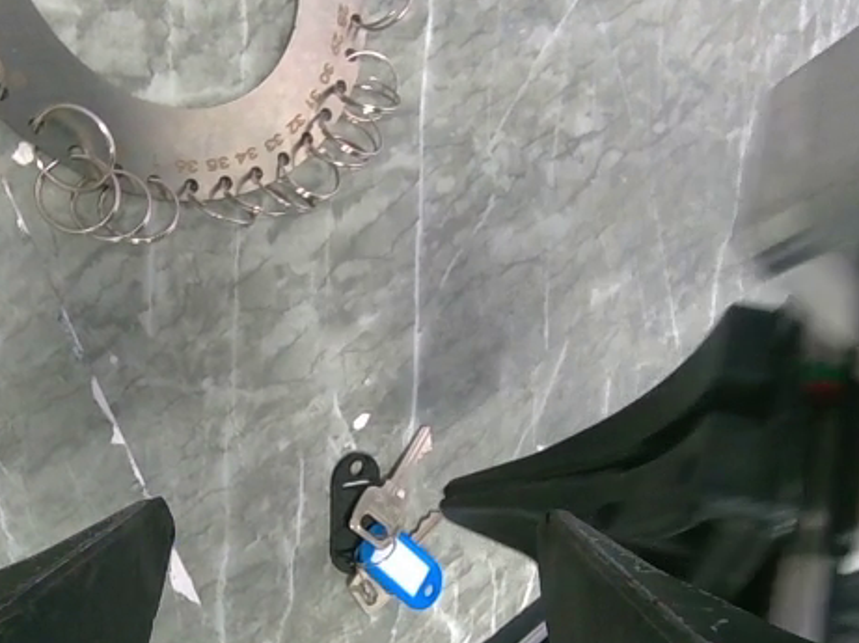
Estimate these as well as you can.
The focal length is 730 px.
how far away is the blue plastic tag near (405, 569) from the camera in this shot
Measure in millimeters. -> 300 mm from the camera.
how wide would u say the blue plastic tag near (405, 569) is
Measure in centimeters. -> 2.3 cm or so.
